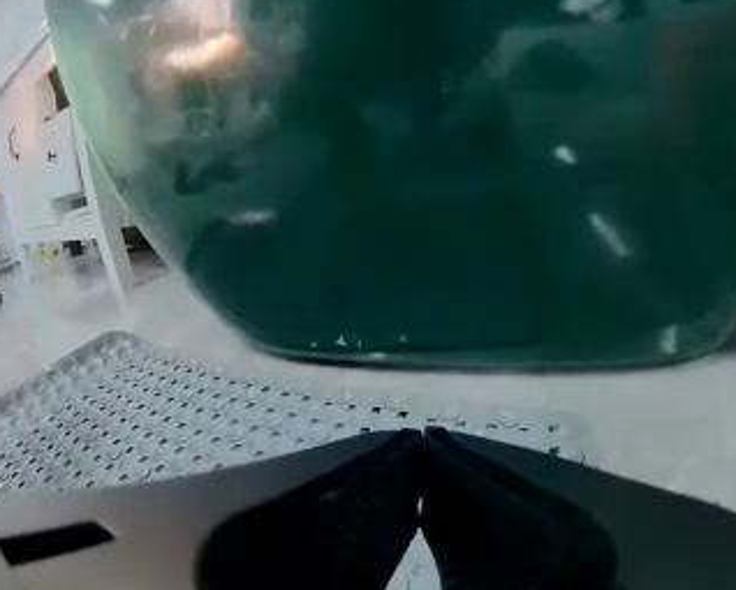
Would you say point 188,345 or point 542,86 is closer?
point 542,86

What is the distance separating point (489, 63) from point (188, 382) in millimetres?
487

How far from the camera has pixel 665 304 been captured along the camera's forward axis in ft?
0.920

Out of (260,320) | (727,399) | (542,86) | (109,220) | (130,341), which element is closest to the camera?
(542,86)

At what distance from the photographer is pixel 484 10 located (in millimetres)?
190

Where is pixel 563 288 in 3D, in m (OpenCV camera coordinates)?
(0.189, -0.004, 0.305)

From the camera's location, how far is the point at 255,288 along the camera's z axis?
1.410ft

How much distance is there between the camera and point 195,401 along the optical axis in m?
0.405

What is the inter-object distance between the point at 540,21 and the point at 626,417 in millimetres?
358

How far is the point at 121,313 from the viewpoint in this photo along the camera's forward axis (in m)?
0.736

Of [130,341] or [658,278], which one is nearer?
[658,278]

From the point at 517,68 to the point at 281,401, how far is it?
395mm

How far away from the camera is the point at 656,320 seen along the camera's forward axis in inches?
11.55

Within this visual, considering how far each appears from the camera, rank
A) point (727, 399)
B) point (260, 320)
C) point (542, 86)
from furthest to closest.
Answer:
1. point (260, 320)
2. point (727, 399)
3. point (542, 86)

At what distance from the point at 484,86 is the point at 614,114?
4.16 inches

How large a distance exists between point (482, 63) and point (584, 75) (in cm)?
7.8

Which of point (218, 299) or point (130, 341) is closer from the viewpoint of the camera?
point (218, 299)

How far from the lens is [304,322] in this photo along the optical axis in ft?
1.435

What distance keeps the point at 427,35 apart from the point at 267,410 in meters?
0.387

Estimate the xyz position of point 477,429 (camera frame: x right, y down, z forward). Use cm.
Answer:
(10.0, 12.9, 31.0)

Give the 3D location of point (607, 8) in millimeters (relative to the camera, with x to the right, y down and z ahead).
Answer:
(163, -204, 161)

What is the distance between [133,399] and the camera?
420 millimetres

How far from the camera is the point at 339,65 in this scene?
0.248m
